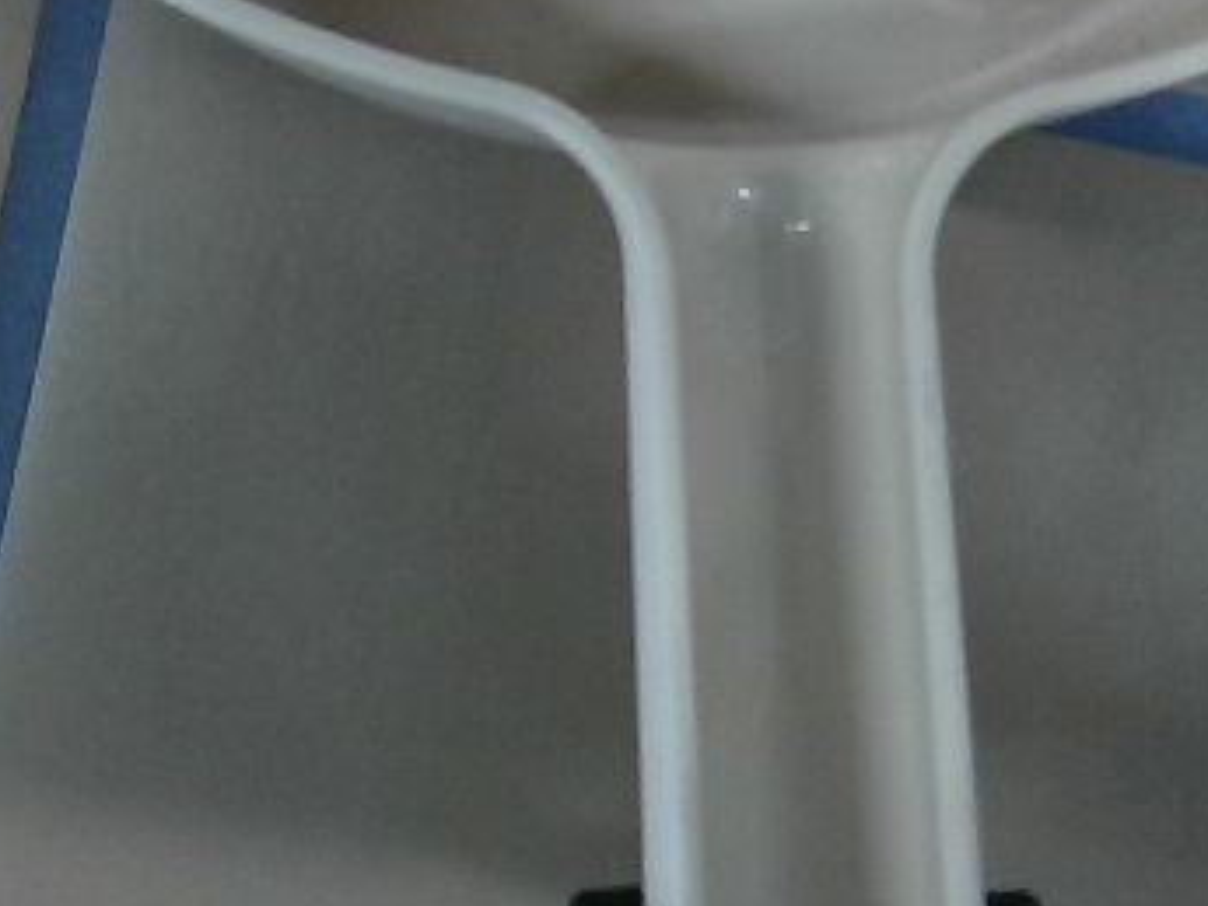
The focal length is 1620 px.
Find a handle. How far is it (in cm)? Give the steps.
Location: (803, 729)
Edges: (642, 706), (963, 693)
Size in pixels = √((963 - 642)² + (706 - 693)²) = 321 px
Physical size ≈ 3.0 cm
Depth = focal length · physical size / size in pixels = 1620 · 3.0 / 321 = 15.1 cm
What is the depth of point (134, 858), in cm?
24.0
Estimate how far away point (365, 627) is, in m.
0.239
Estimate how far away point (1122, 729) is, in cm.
23.8
